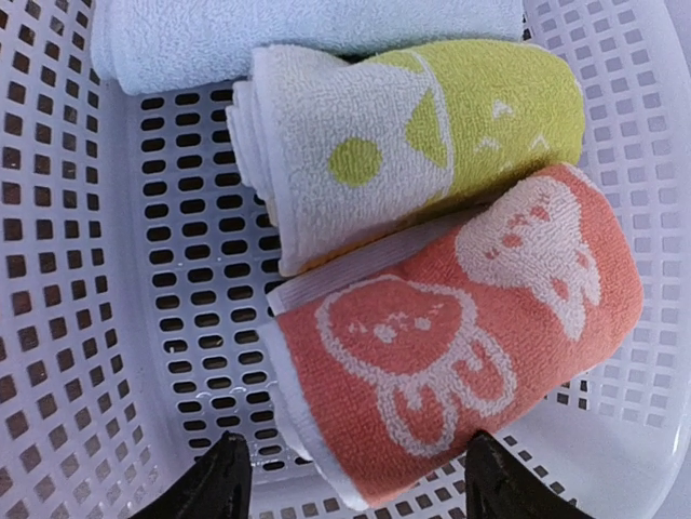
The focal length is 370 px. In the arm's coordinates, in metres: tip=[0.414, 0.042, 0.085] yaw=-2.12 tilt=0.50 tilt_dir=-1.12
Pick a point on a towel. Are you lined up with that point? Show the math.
Towel: pixel (433, 350)
Going straight down, the gripper lands at: (356, 453)
Gap right in the image ≈ 0.023 m
Gap up in the image ≈ 0.028 m
Image right, in the arm's axes = (cos(yaw), sin(yaw)) = (cos(-2.12), sin(-2.12)) = (-0.522, -0.853)
Image up, in the arm's axes = (-sin(yaw), cos(yaw)) = (0.853, -0.522)
Move = gap right × image right + gap up × image up = 0.023 × (-0.522, -0.853) + 0.028 × (0.853, -0.522) = (0.012, -0.034) m
Target = tip + move = (0.414, 0.042) + (0.012, -0.034) = (0.426, 0.008) m
Length of the move = √(0.012² + (-0.034)²) = 0.036 m
Lined up (within 0.02 m)? 0.036 ≥ 0.02, so no
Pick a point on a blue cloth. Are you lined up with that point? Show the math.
Blue cloth: pixel (157, 45)
Going straight down, the gripper lands at: (356, 453)
Gap right in the image ≈ -0.060 m
Gap up in the image ≈ 0.124 m
Image right, in the arm's axes = (cos(yaw), sin(yaw)) = (cos(-2.12), sin(-2.12)) = (-0.522, -0.853)
Image up, in the arm's axes = (-sin(yaw), cos(yaw)) = (0.853, -0.522)
Move = gap right × image right + gap up × image up = -0.060 × (-0.522, -0.853) + 0.124 × (0.853, -0.522) = (0.137, -0.014) m
Target = tip + move = (0.414, 0.042) + (0.137, -0.014) = (0.551, 0.028) m
Length of the move = √(0.137² + (-0.014)²) = 0.138 m
Lined up (within 0.02 m)? 0.138 ≥ 0.02, so no
